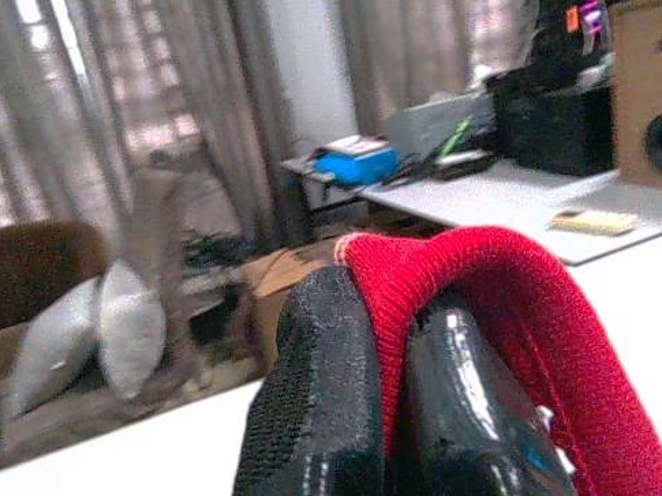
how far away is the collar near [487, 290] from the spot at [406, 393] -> About 2 cm, straight-line.
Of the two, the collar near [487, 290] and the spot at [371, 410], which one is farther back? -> The collar near [487, 290] sits farther back.
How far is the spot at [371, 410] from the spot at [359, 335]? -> They're about 1 cm apart.
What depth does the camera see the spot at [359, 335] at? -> That's 7 cm.
